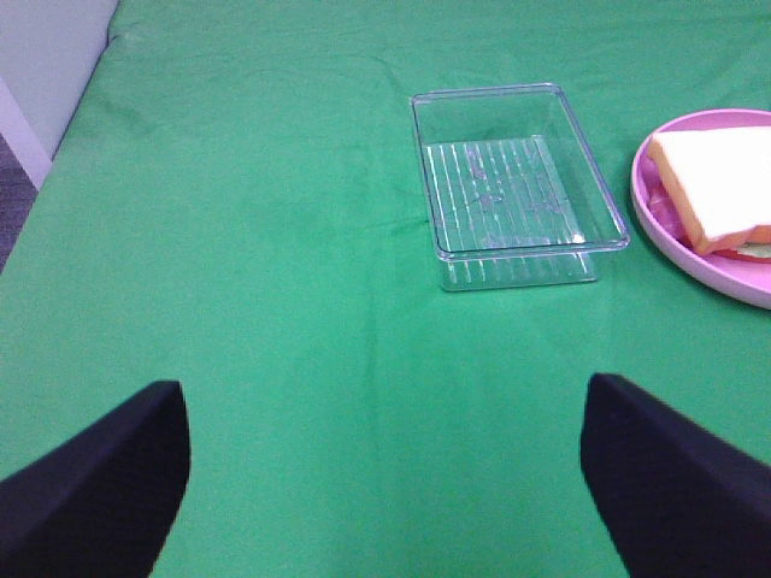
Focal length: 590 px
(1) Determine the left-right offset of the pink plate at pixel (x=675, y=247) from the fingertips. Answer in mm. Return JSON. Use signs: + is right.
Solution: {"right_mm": 216}
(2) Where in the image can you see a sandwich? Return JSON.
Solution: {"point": [723, 181]}
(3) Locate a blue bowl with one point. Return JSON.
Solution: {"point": null}
